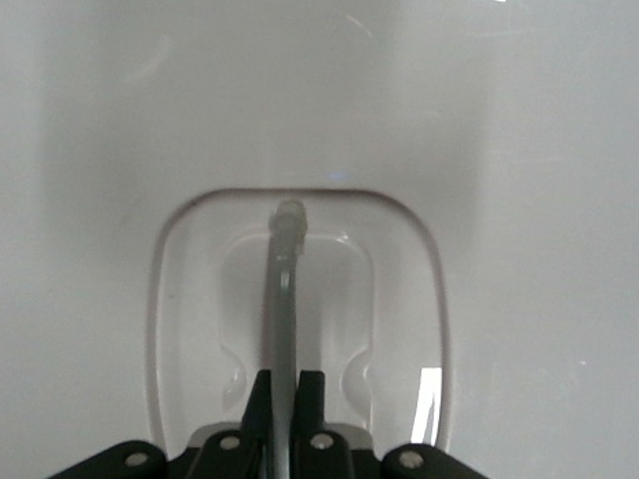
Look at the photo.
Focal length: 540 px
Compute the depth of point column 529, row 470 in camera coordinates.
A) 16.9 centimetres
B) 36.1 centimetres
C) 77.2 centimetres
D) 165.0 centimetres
A
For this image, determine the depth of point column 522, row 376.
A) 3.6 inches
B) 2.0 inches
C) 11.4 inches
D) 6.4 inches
D
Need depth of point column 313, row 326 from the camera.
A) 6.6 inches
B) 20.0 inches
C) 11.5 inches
A
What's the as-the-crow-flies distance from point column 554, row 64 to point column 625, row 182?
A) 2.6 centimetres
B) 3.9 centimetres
B
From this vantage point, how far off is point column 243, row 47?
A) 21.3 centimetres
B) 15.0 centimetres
B
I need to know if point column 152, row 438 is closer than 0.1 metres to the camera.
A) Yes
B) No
B
